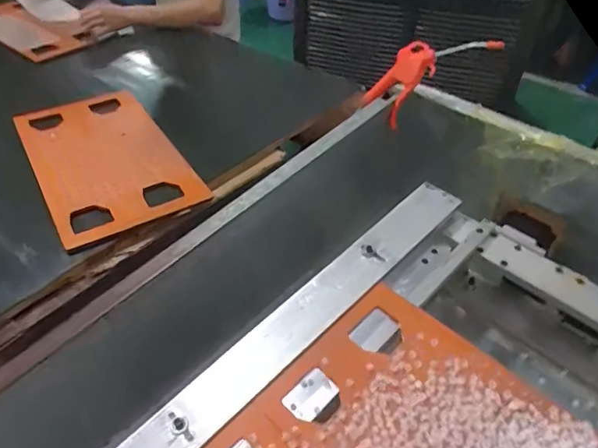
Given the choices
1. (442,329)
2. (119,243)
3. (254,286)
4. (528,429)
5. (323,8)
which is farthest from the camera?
(323,8)

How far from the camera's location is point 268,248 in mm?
791

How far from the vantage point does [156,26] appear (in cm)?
112.2

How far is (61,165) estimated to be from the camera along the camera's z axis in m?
1.03

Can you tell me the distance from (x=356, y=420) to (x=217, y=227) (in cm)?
29.0

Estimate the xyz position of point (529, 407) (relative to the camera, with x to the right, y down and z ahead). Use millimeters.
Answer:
(253, 201, 554)

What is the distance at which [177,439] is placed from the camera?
0.56m

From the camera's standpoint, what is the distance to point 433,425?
548mm

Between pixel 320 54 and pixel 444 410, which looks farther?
pixel 320 54

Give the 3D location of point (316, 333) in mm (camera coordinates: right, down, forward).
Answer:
(22, 140, 641)

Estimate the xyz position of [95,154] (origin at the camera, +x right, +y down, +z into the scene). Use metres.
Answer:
(-0.424, -0.145, 1.034)

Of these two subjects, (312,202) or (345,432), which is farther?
(312,202)

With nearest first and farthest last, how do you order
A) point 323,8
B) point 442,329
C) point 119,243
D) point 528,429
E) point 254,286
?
1. point 528,429
2. point 442,329
3. point 119,243
4. point 254,286
5. point 323,8

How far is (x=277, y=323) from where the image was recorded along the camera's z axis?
643 mm

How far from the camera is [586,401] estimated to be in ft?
2.31

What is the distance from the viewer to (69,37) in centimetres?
114.8

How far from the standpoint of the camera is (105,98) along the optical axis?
3.134 feet

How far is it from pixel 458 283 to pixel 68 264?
0.61m

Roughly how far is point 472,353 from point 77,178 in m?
0.89

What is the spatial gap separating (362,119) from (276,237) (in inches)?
8.94

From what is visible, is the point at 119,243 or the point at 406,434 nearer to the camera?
the point at 406,434

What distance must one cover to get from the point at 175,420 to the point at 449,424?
1.001ft

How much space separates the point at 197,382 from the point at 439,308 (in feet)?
1.49
